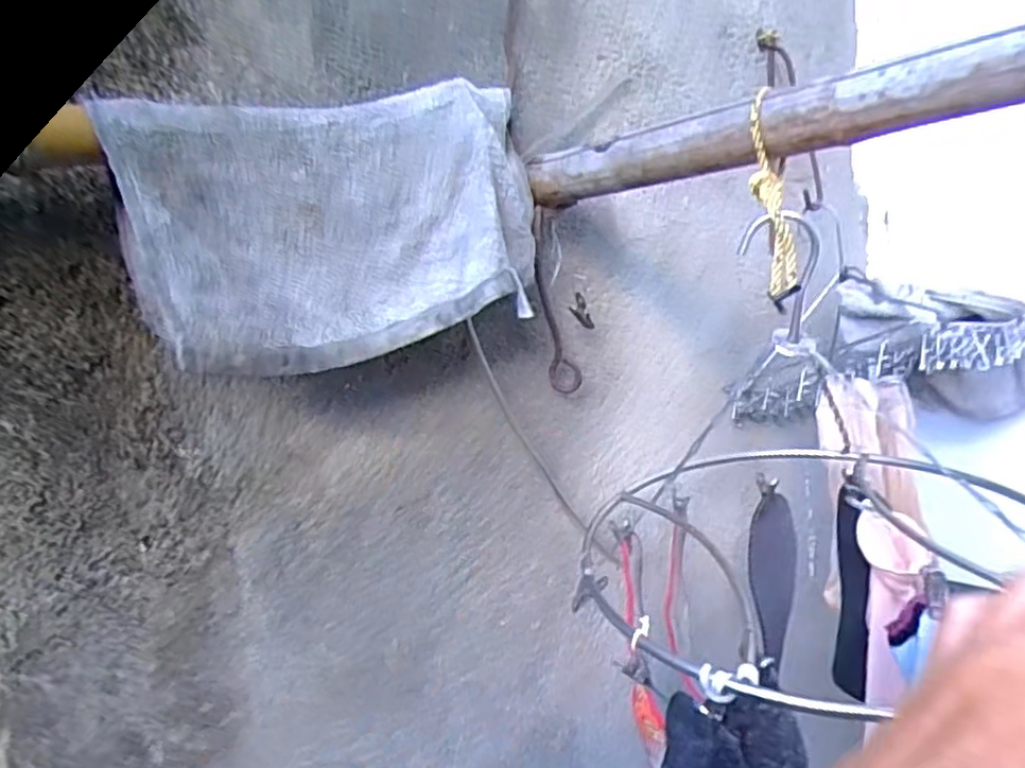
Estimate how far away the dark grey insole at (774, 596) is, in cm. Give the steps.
Edges: (771, 482), (771, 684)
True size: about 20.4 cm
Size in the image = 684 - 482 = 202 px
Focal length: about 700 px
Distance = focal length * true size / size in the image = 700 * 20.4 / 202 = 70.7 cm
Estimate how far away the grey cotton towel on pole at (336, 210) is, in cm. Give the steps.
Edges: (119, 235), (534, 213)
True size: about 30.5 cm
Size in the image = sqrt((534 - 119)^2 + (235 - 213)^2) = 416 px
Distance = focal length * true size / size in the image = 700 * 30.5 / 416 = 51.3 cm
